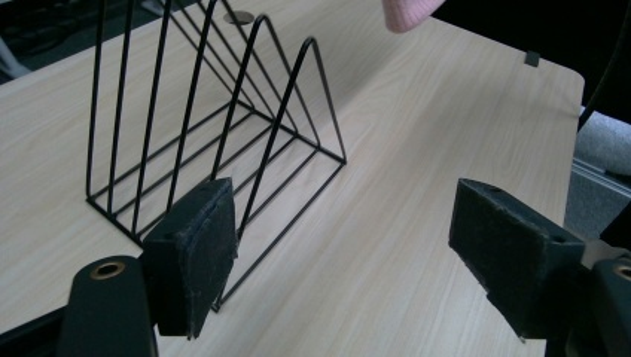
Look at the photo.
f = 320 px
- the spot at pixel (448, 176) distance from viewpoint: 36 centimetres.
- the spot at pixel (29, 149) distance from viewpoint: 32 centimetres.
- the spot at pixel (593, 231) distance from viewpoint: 113 centimetres.
